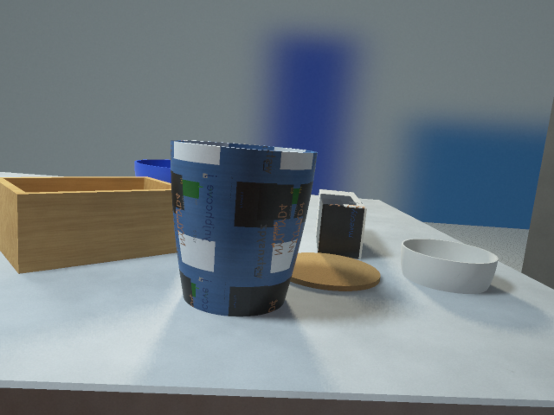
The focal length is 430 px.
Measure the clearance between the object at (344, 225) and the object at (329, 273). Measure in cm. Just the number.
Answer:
0.5
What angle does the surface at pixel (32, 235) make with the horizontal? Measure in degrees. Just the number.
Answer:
90
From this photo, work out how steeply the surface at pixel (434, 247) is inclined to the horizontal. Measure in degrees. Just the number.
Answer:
86
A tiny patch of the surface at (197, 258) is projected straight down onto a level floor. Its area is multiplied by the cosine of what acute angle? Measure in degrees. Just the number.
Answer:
81
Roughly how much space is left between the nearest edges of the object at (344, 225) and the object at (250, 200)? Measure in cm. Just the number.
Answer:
9.1
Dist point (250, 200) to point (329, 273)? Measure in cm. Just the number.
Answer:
13.0
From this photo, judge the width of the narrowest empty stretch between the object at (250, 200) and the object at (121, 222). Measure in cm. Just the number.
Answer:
6.1
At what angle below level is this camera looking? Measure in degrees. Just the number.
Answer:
10
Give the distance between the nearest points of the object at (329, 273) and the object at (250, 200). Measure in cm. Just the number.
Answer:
1.8
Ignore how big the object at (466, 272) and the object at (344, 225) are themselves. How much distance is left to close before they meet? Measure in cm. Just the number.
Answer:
3.6
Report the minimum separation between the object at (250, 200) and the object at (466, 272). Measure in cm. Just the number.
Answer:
10.7
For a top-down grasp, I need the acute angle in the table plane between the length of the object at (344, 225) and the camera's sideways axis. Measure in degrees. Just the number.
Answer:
86
